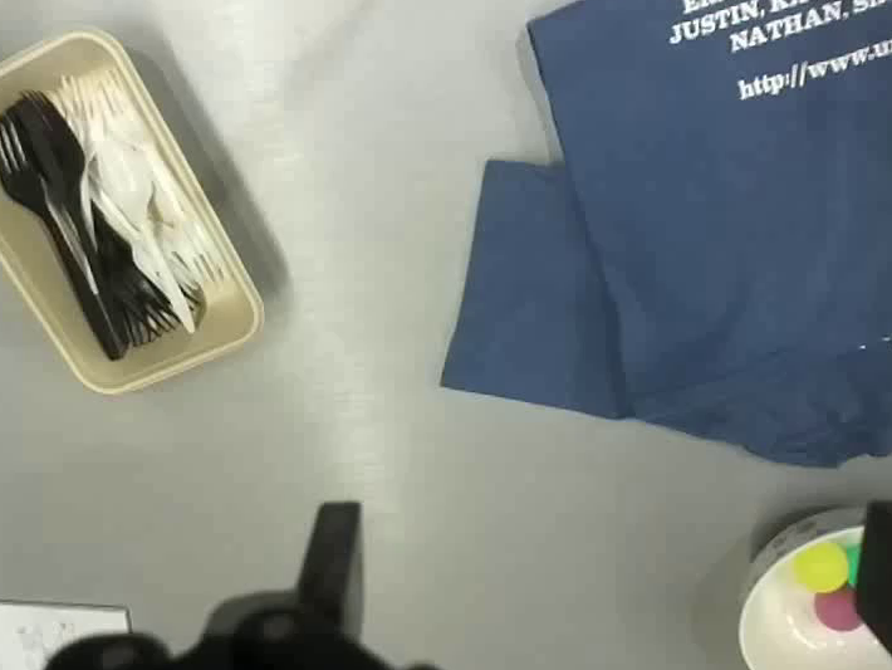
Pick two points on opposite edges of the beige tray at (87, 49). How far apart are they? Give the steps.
Physical span: about 22.2 cm
Edge pixels: (3, 61), (180, 371)
Apparent span = sqrt((180 - 3)^2 + (371 - 61)^2) = 357 px
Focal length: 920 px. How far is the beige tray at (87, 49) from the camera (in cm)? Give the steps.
Depth = focal length * physical span / apparent span = 920 * 22.2 / 357 = 57.2 cm
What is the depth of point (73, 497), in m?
0.769
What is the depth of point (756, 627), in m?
0.715
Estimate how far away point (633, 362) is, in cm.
65.0
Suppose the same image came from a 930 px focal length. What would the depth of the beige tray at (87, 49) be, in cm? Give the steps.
Depth = focal length * physical span / apparent span = 930 * 22.2 / 357 = 57.8 cm
